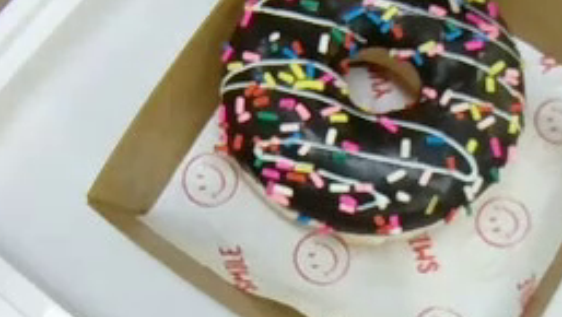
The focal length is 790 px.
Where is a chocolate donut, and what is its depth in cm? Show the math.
Pixel: (357, 171)
Edges: (221, 92), (523, 92)
Size in the image = 523 - 221 = 302 px
True size ≈ 8.9 cm
Depth = focal length × true size / size in the image = 790 × 8.9 / 302 = 23.3 cm
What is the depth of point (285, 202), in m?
0.224
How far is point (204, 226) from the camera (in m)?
0.235
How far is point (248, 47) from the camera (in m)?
0.224
